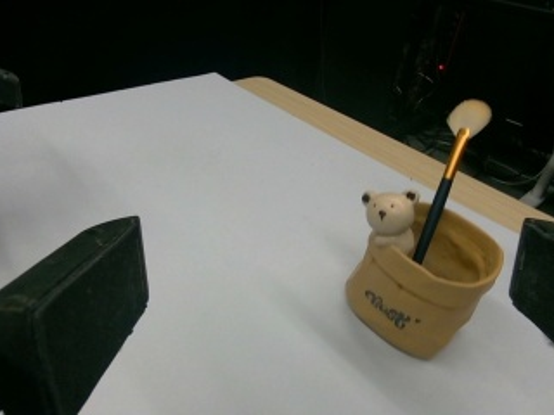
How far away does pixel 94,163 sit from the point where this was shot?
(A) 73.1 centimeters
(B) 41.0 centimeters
(B)
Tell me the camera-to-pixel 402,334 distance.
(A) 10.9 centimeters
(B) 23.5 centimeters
(B)
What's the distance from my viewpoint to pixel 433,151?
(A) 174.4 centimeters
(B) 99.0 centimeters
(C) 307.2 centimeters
(A)
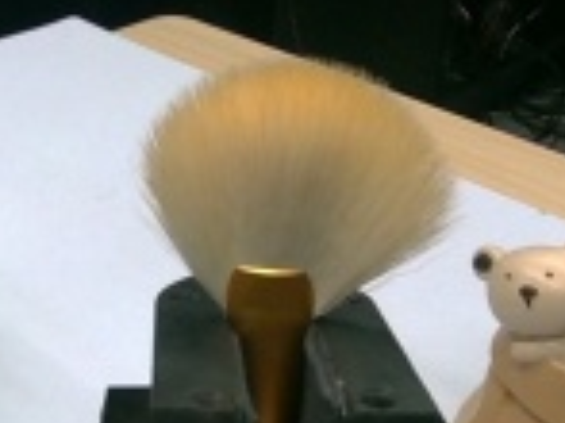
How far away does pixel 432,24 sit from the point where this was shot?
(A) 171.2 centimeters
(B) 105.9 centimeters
(A)
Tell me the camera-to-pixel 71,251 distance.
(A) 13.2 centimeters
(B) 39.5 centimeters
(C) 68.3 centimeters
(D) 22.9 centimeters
(B)
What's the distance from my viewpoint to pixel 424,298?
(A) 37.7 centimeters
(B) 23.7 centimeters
(A)
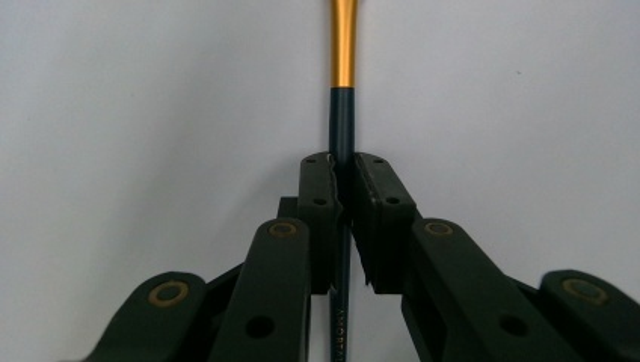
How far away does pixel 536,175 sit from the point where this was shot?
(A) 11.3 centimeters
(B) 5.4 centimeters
(A)
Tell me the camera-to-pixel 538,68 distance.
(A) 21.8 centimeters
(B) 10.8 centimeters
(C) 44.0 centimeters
(B)
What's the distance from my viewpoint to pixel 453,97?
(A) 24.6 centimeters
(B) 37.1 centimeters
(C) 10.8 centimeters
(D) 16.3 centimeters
(C)
